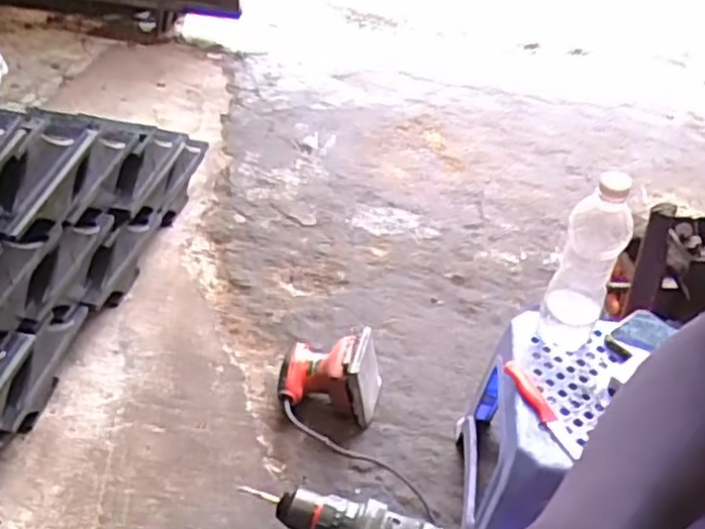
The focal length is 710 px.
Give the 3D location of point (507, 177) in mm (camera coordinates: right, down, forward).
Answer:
(368, -207, 1678)

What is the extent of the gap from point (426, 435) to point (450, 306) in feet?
1.02

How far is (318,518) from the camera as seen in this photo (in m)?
0.64

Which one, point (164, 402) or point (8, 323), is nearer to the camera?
point (8, 323)

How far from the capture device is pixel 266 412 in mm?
1024

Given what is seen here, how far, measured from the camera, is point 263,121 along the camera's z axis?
177.1cm

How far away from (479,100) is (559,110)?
25.2 cm

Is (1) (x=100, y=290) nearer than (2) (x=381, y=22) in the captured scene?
Yes

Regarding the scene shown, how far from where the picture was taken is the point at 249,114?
1773mm

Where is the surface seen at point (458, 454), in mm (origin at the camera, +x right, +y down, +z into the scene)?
(150, 271, 994)

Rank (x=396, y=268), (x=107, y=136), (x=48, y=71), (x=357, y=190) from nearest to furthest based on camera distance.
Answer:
(x=107, y=136) < (x=396, y=268) < (x=357, y=190) < (x=48, y=71)

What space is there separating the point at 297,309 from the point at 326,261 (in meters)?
0.15

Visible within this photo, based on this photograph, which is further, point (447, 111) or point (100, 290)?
point (447, 111)

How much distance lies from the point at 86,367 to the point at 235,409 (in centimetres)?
23.6

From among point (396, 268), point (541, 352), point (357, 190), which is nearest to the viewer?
point (541, 352)

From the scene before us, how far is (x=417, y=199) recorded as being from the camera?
1548mm

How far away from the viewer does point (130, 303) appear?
116.6 cm

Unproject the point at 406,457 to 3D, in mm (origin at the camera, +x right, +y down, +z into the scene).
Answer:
(76, 273, 987)

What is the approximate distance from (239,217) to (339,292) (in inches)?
10.77

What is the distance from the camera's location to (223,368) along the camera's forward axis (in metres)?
1.07

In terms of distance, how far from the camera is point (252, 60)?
7.076 feet

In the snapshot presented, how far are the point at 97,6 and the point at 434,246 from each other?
1277mm

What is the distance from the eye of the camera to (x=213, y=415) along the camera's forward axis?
3.287ft
